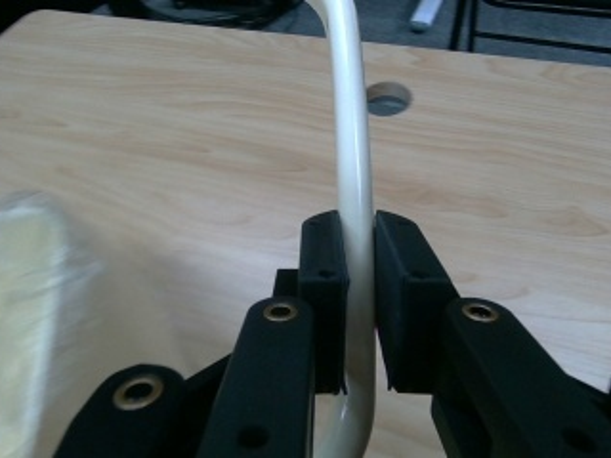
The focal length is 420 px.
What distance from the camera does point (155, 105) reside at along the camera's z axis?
0.441m

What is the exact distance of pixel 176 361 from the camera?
282 mm

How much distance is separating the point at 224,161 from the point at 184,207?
0.188 feet

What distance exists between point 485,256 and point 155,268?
0.247 m

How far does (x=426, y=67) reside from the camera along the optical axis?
1.350 feet

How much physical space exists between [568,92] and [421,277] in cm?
38.2

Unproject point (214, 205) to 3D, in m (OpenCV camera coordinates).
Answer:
(-0.076, -0.020, 0.354)

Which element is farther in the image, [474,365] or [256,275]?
[256,275]

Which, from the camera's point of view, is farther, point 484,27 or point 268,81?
point 484,27

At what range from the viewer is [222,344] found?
11.19 inches

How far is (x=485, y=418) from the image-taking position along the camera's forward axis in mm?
55

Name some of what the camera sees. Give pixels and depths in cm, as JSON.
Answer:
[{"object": "rim bar", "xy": [354, 237], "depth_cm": 9.6}]

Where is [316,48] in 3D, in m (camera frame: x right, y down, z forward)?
(0.012, -0.199, 0.456)

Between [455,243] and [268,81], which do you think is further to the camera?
[268,81]

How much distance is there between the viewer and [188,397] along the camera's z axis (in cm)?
6.2

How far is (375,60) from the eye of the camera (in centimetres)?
43.0

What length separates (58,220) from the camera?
17.7 centimetres

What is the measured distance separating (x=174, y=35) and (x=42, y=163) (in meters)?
0.223
